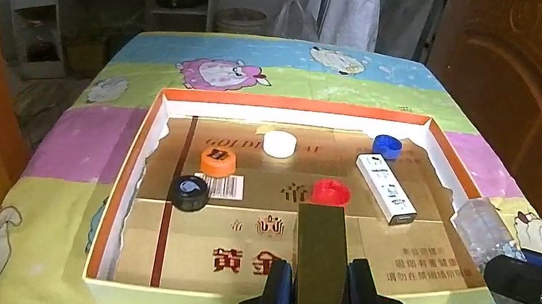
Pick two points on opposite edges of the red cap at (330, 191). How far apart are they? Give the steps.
True span ~ 3.2 cm
Opposite edges: (312, 189), (351, 195)
Apparent span = sqrt((351 - 312)**2 + (195 - 189)**2) = 39 px
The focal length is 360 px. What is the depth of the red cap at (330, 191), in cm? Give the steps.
Depth = focal length * true span / apparent span = 360 * 3.2 / 39 = 29.5 cm
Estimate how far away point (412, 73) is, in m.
0.601
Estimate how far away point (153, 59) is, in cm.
46.4
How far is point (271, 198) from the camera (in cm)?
28.3
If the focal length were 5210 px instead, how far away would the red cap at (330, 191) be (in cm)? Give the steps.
Depth = focal length * true span / apparent span = 5210 * 3.2 / 39 = 427.5 cm
